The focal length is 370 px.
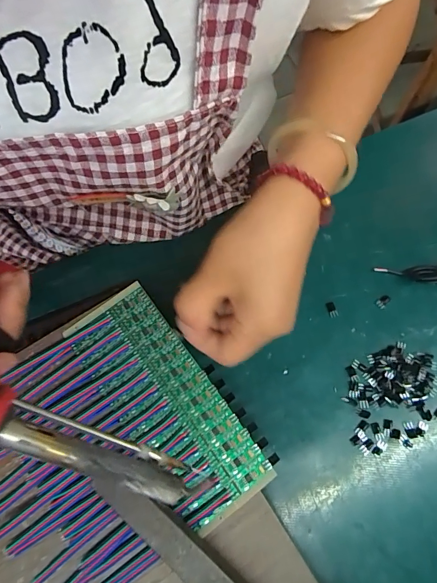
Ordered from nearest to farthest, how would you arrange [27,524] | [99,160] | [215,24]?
[215,24], [99,160], [27,524]

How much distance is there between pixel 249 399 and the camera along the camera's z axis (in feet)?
0.941

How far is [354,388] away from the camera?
287mm

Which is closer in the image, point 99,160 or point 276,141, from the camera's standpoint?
point 99,160

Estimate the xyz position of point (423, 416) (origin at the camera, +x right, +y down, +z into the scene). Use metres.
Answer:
(0.158, 0.096, 0.282)

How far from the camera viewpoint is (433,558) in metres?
0.260

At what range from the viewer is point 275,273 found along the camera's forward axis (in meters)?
0.215

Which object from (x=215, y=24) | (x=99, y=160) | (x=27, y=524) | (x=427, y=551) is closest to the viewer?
(x=215, y=24)

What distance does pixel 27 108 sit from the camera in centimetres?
18.6

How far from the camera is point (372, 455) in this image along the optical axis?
274 mm

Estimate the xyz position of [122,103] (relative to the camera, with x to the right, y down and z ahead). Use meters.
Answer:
(-0.047, -0.092, 0.180)

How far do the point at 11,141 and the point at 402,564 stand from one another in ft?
1.187

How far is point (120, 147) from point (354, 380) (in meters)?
0.236

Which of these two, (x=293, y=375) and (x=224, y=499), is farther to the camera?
(x=293, y=375)

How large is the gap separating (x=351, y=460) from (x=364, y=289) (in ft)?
0.439

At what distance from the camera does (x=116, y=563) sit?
228 mm

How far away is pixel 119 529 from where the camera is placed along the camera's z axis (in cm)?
23.2

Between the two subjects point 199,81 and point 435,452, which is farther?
point 435,452

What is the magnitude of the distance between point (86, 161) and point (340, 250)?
0.704 feet

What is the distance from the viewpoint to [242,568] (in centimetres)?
23.3

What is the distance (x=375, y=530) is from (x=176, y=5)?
339mm

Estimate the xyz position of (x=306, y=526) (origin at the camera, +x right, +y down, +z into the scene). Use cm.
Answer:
(6.4, 17.0, 26.6)

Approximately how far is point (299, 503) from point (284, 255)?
18.5 centimetres
